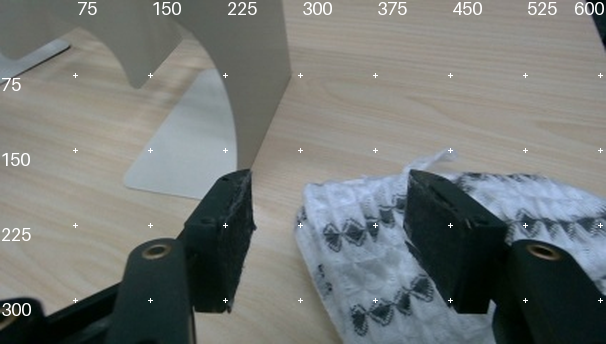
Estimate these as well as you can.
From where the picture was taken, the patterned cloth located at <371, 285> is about 0.128m away.
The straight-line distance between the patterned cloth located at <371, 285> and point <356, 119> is 0.132m.
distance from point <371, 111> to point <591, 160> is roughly 0.138m
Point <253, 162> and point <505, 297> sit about 0.166m from each other.
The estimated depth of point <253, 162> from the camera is 0.209m.
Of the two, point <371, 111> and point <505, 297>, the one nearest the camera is point <505, 297>.
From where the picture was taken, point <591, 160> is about 0.189m away.
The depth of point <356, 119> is 0.228m.
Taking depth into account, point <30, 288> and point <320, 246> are 0.156m apart.
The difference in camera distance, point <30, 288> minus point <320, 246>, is 0.024m.
